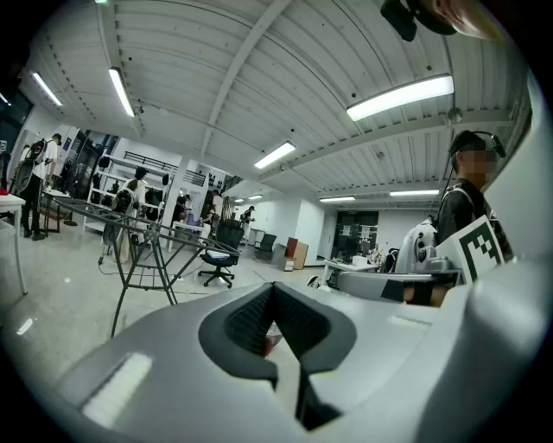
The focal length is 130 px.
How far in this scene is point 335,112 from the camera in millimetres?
1469

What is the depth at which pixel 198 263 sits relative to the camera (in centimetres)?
260.9

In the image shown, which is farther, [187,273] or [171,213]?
[171,213]

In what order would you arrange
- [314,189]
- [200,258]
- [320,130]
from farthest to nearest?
[314,189]
[200,258]
[320,130]

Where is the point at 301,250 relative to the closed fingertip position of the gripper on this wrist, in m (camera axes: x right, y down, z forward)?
(1.011, 1.032, 4.103)

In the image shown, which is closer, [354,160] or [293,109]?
[293,109]

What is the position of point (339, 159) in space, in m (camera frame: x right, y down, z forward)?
(1.517, -1.310, 2.588)

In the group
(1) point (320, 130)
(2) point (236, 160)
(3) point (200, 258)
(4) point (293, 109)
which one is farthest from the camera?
(2) point (236, 160)

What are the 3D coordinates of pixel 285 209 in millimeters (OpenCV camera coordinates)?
(543, -318, 4983)

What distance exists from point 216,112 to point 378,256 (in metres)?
4.95

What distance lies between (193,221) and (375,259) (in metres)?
5.03

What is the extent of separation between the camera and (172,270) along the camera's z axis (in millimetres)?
1877

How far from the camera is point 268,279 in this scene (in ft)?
8.93

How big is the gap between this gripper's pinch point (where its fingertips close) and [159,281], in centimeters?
221.8

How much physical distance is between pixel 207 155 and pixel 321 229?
16.145 feet

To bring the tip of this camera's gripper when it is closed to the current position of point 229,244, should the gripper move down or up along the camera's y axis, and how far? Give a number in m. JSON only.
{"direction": "down", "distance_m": 0.440}

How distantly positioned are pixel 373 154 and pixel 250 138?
8.444ft

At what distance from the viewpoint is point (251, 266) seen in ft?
11.20

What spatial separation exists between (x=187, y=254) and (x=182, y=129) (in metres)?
3.13

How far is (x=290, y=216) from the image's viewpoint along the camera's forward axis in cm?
465.3

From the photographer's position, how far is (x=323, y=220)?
5.19 metres

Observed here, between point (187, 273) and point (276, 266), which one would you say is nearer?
point (187, 273)

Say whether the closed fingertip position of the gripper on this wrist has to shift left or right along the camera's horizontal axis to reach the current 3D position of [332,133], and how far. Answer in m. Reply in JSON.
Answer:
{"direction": "right", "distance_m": 1.048}

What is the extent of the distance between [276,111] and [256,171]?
2591mm

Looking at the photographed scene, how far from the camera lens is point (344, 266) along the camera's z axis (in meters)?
1.85

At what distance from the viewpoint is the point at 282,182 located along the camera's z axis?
4.60 metres

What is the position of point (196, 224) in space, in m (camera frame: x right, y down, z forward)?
(-2.034, 0.177, 3.262)
